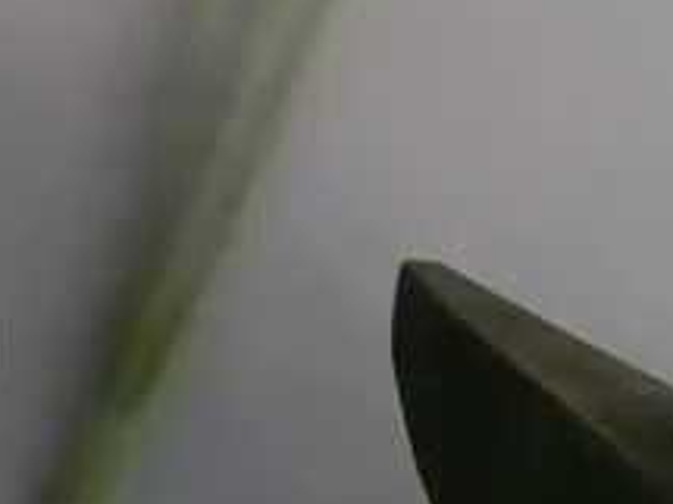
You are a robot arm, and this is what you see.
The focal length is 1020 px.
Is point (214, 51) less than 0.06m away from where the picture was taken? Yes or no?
no

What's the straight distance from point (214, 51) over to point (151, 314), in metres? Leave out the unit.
0.036

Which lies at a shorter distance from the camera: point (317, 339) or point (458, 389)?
point (458, 389)

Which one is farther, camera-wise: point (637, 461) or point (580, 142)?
point (580, 142)

